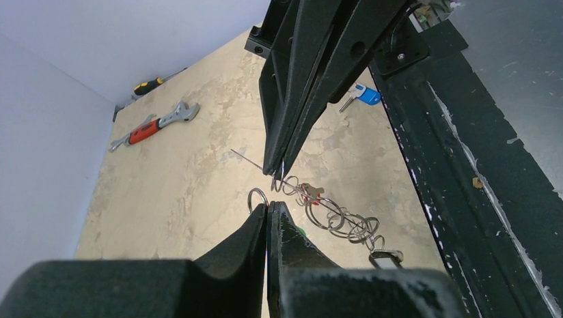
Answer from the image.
How much distance separates the camera from pixel [206, 89]? Tell me briefly. Maybe 67.5 cm.
How much distance separates the camera from pixel [42, 194]? Tell me briefly. Maybe 67.0 cm.
How much distance separates the camera from pixel [364, 248]? Tell me briefly. Maybe 33.4 cm.
How much distance separates the camera from pixel [512, 237]? Tell me briefly. Maybe 26.3 cm.
How much distance separates the camera from pixel [120, 58]? Tell me briefly. Maybe 80.1 cm.
How much distance separates the camera from pixel [438, 141]? Tell me briefly. Maybe 34.0 cm.
Would you say pixel [547, 295] lies more than 50 cm from where the camera is? Reply YES or NO. NO
